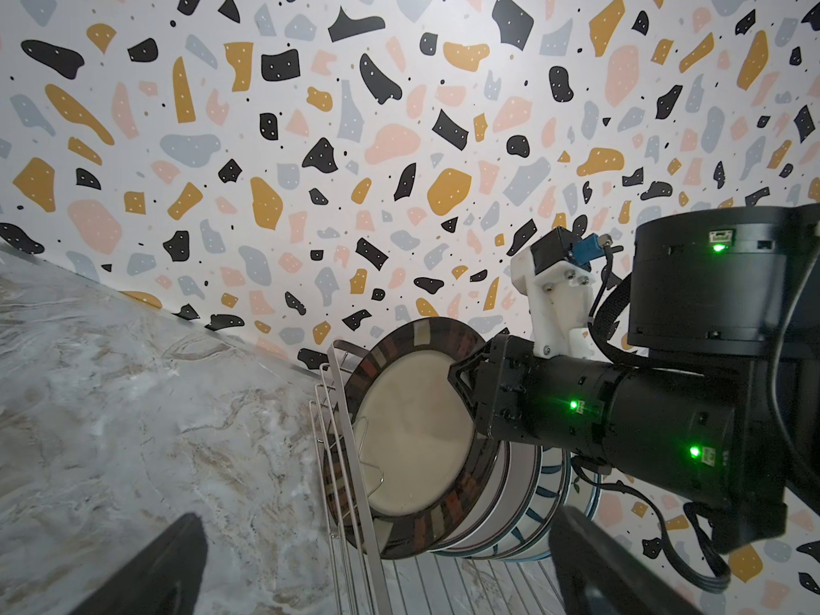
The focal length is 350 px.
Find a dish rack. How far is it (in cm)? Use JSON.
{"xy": [423, 592], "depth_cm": 37.1}
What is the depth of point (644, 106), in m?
0.50
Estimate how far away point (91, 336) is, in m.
0.38
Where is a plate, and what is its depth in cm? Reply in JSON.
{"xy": [408, 532], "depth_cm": 29.5}
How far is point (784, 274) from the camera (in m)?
0.14
